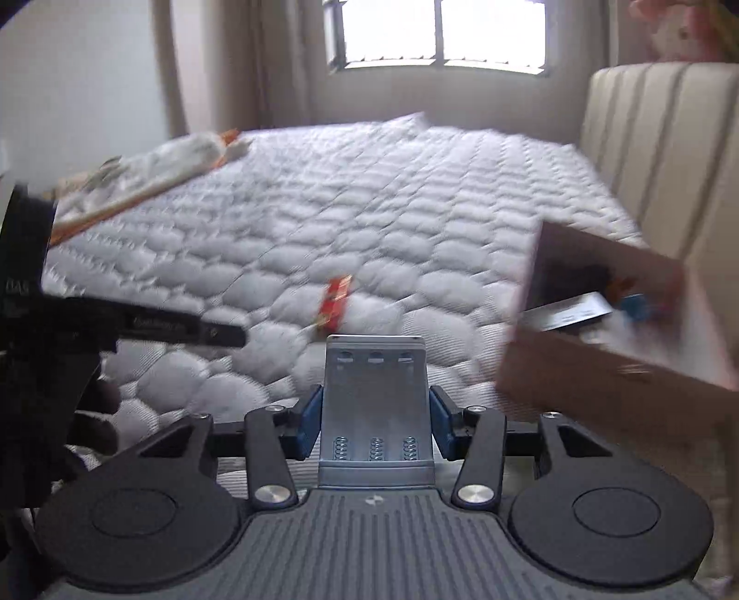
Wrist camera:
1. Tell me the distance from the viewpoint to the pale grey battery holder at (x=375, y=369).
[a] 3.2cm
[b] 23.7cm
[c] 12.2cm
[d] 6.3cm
c
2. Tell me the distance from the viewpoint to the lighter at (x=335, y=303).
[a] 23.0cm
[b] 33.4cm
b
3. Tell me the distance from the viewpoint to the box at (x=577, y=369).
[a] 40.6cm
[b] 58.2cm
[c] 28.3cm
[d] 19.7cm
d
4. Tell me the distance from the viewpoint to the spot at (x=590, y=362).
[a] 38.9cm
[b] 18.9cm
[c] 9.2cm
b
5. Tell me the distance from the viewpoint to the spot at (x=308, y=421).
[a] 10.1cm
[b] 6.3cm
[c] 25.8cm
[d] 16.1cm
a
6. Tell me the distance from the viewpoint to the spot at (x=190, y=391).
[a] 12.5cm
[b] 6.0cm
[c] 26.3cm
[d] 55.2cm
c
